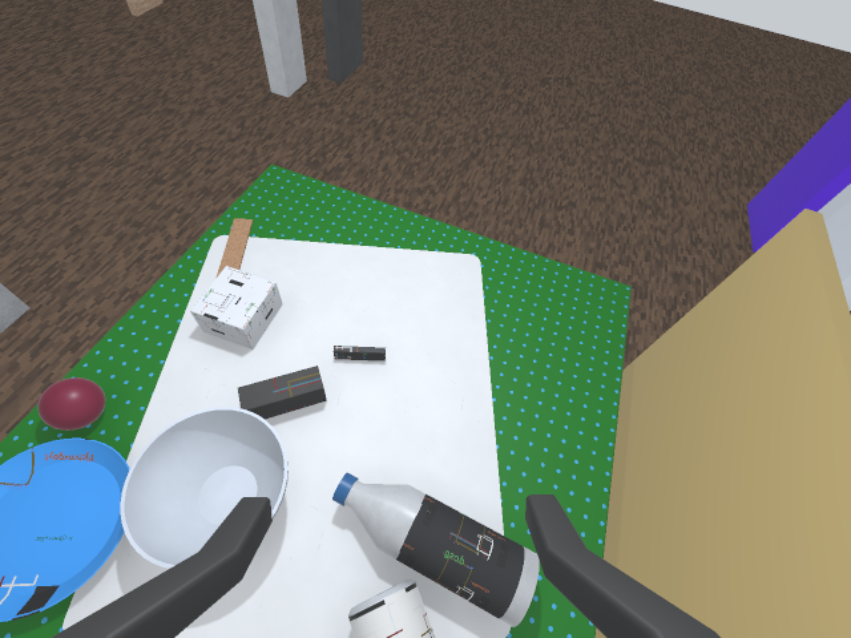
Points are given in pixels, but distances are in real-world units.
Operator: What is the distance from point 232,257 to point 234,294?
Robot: 12.0 centimeters
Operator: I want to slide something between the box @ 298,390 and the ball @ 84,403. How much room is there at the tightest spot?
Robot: 14.6 centimeters
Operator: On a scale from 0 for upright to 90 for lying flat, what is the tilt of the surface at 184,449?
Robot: 31 degrees
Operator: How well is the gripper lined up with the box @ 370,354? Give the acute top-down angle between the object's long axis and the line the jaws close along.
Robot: 0 degrees
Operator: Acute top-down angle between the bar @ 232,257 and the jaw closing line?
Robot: 88 degrees
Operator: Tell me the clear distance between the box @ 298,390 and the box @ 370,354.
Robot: 3.3 centimeters
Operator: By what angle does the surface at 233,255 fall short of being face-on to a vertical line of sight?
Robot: 0 degrees
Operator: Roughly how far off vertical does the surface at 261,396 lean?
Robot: 89 degrees
